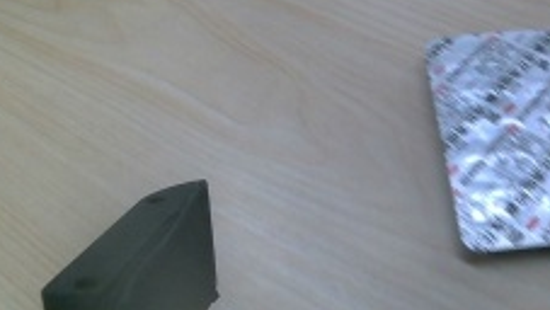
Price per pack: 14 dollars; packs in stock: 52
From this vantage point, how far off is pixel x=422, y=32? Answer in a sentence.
It's about 20.4 centimetres away.

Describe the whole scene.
A light wooden surface with visible grain fills the view. A silvery foil pack with dark and reddish print lies on the right, partly cut off by the edge of the photo. A dark gripper finger reaches in from the bottom left.

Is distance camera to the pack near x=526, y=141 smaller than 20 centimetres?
Yes

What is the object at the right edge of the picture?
A silver foil blister pack

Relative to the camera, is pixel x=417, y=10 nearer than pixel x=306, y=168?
No

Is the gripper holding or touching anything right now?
Nothing that can be seen

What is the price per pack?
The price per pack is 14 dollars.

